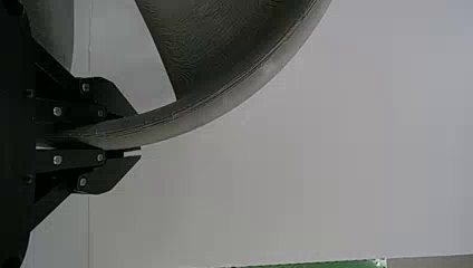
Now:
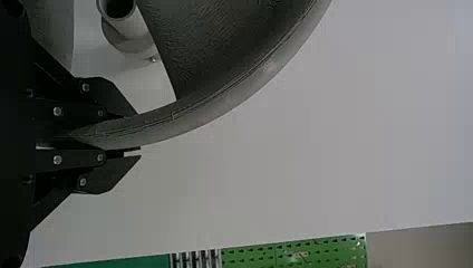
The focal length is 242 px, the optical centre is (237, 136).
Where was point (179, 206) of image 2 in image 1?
[245, 220]
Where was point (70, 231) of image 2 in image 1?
[139, 240]
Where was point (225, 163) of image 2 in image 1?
[292, 180]
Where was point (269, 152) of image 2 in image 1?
[334, 171]
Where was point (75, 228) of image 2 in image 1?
[144, 237]
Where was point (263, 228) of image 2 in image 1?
[326, 246]
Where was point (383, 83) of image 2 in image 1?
[444, 107]
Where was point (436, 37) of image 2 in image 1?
out of view
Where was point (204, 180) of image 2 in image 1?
[271, 196]
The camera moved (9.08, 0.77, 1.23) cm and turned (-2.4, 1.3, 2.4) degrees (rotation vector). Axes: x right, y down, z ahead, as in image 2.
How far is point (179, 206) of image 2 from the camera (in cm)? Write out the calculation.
Match in image 1: (245, 220)
Lens distortion: small
With the camera's turn undone = (245, 220) rotated by (2.4, -1.3, -2.4) degrees = (243, 208)
Shift in x = 243 − 179 = 64 px
Pixels from centre = 243 − 237 = 6 px
Depth = (focal length × move right − pixels from centre × move ahead) / shift = (242 × 9.08 − 6 × 1.23) / 64 = (2197.36 − 7.38) / 64 = 2189.98 / 64 = 34.2 cm
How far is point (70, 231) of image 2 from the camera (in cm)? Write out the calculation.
Match in image 1: (139, 240)
Lens distortion: small
With the camera's turn undone = (139, 240) rotated by (2.4, -1.3, -2.4) degrees = (139, 233)
Shift in x = 139 − 70 = 69 px
Pixels from centre = 139 − 237 = -98 px
Depth = (focal length × move right − pixels from centre × move ahead) / shift = (242 × 9.08 − (-98) × 1.23) / 69 = (2197.36 − (-120.54)) / 69 = 2317.9 / 69 = 33.6 cm
